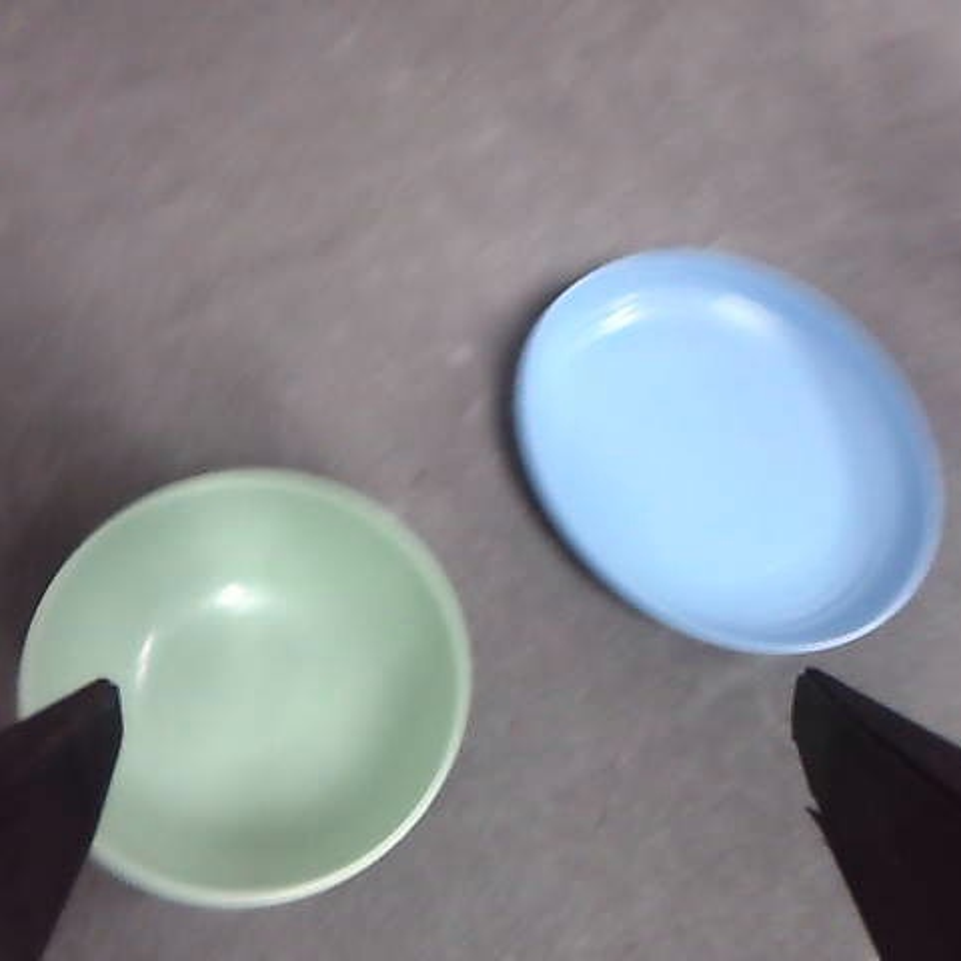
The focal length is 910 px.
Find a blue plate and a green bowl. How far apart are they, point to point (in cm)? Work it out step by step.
Blue plate: at (729, 449), depth ~ 43.1 cm
Green bowl: at (275, 629), depth ~ 35.3 cm
Gap across the image ~ 21.2 cm
Depth gap = 43.1 - 35.3 = 7.8 cm
Total distance = sqrt(gap across the image**2 + depth gap**2) = sqrt(21.2**2 + 7.8**2) = 22.6 cm
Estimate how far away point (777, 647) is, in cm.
37.3
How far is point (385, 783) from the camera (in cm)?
30.8
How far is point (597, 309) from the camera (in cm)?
43.7
